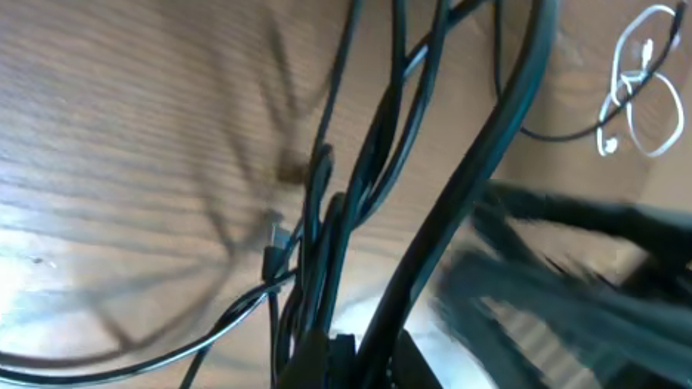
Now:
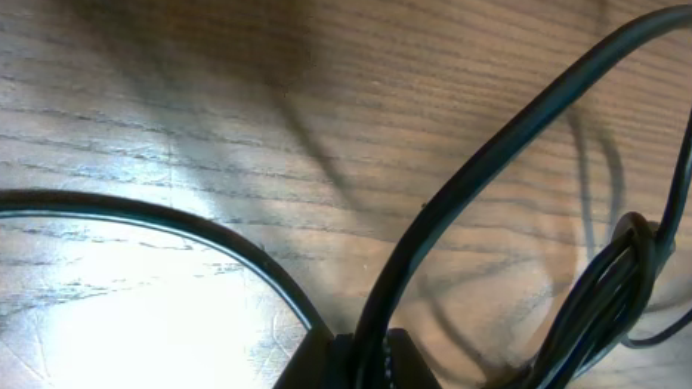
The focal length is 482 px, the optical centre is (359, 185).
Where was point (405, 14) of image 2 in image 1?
[91, 48]
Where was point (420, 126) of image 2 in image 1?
[108, 142]
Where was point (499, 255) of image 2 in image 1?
[192, 259]
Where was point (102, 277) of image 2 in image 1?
out of view
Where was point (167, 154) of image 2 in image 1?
out of view
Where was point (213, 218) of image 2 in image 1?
out of view
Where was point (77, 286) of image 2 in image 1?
out of view
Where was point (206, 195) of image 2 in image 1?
out of view
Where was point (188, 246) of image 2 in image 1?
out of view
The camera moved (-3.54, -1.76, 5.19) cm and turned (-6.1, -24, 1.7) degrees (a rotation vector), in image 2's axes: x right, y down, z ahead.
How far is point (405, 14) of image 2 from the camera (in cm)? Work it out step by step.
Same point in image 1: (91, 48)
Lens distortion: small
Corrected for the turn = (91, 48) rotated by (6.1, 24, -1.7) degrees = (308, 16)
Disparity in x = 308 - 405 = -97 px
Pixels from centre = 308 - 359 = -51 px
Depth = (focal length * move right - pixels from centre * move ahead) / disparity = (482 * (-3.54) - (-51) * 5.19) / (-97) = (-1706.28 - (-264.69)) / (-97) = -1441.59 / (-97) = 14.9 cm
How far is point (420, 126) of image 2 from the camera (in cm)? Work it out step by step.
Same point in image 1: (108, 142)
Lens distortion: small
Corrected for the turn = (108, 142) rotated by (6.1, 24, -1.7) degrees = (326, 101)
Disparity in x = 326 - 420 = -94 px
Pixels from centre = 326 - 359 = -33 px
Depth = (focal length * move right - pixels from centre * move ahead) / disparity = (482 * (-3.54) - (-33) * 5.19) / (-94) = (-1706.28 - (-171.27)) / (-94) = -1535.01 / (-94) = 16.3 cm
